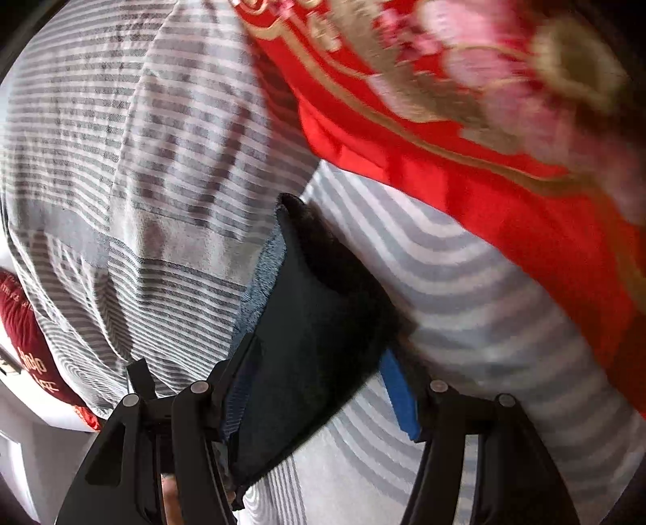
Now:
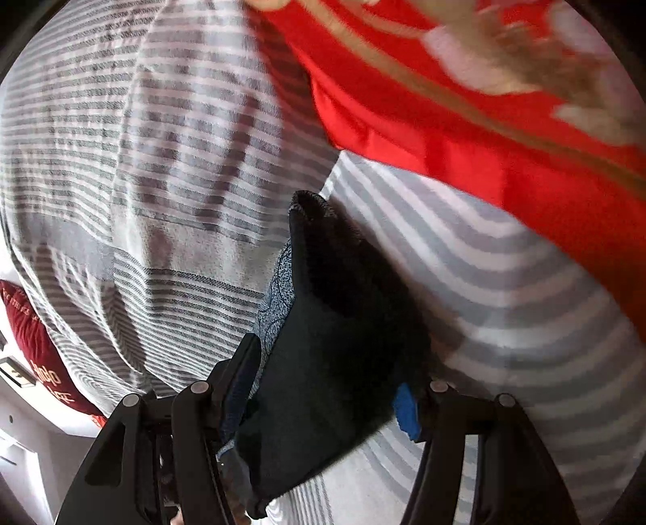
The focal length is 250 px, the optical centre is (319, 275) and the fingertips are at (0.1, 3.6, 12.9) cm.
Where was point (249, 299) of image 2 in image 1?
[233, 291]
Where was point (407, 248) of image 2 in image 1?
[370, 247]
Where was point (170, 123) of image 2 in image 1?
[171, 126]
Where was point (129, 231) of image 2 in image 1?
[127, 222]
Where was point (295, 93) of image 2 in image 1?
[283, 106]
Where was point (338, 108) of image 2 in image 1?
[318, 124]
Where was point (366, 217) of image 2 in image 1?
[338, 220]
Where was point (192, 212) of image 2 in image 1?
[185, 208]
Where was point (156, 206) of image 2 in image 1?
[152, 201]
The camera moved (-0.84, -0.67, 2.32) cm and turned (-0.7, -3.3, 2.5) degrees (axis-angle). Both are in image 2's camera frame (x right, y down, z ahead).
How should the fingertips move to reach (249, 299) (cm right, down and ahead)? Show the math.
Same point in image 1: (233, 291)
Lens distortion: small
With the camera's turn undone = (233, 291) rotated by (0.7, 3.3, -2.5) degrees = (250, 291)
Disparity in y = 291 − 299 = -8 px, too small to triangulate
Depth ≈ 27.2 cm
Right of the camera ≈ -7.8 cm
Down from the camera ≈ 2.7 cm
From the fingertips = (right, down, depth) − fingertips = (-7.8, 2.7, 27.2) − (0.1, 3.6, 12.9) = (-7.9, -0.9, 14.3) cm
Would closing now pinch that exact spot? no
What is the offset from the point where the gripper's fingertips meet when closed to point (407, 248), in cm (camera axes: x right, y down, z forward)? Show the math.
Same point in image 1: (370, 247)
Lens distortion: too large to triangulate
Depth ≈ 12.8 cm
Right of the camera ≈ 4.8 cm
Down from the camera ≈ -1.5 cm
From the fingertips = (right, down, depth) − fingertips = (4.8, -1.5, 12.8) − (0.1, 3.6, 12.9) = (4.7, -5.1, -0.1) cm
Would closing now pinch that exact spot? no
